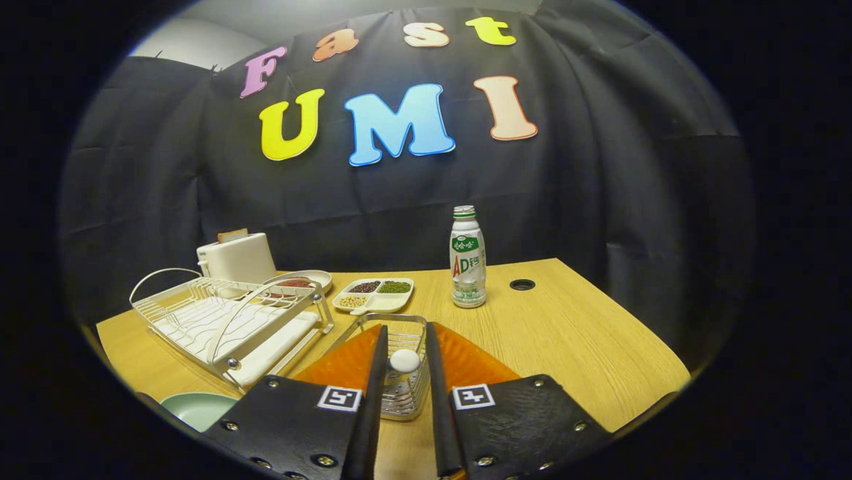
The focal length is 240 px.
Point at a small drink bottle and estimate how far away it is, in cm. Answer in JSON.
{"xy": [467, 257], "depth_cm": 37.9}
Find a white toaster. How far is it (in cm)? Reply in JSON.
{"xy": [237, 257], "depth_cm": 49.4}
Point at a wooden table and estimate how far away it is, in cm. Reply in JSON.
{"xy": [565, 340], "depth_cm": 23.9}
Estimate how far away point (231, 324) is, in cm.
32.2
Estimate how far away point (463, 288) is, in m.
0.391
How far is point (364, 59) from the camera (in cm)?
66.7
